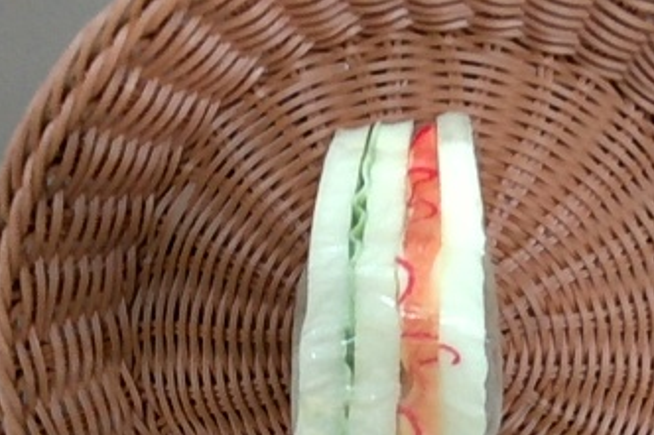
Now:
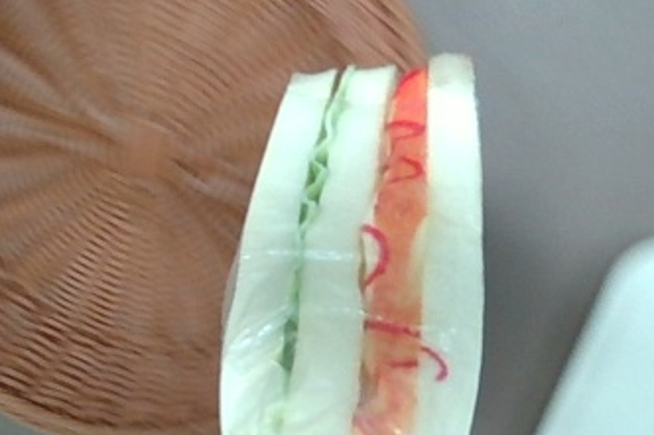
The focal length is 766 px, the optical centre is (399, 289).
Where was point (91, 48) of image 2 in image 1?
hidden
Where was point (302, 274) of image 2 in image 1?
moved
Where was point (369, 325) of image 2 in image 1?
moved
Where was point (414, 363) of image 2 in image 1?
moved
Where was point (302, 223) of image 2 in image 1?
moved
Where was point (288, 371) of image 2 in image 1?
moved
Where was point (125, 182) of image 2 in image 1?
hidden
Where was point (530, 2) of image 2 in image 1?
out of view
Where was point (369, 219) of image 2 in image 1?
moved
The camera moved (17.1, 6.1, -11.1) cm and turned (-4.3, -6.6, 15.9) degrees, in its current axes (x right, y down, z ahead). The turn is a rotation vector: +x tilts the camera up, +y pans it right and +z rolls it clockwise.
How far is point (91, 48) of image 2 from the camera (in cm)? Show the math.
Match in image 1: hidden, so can't triangulate
Estimated depth ≈ 37.8 cm
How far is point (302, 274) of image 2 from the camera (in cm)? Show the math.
Match in image 1: it moved, so can't triangulate
Estimated depth ≈ 14.6 cm
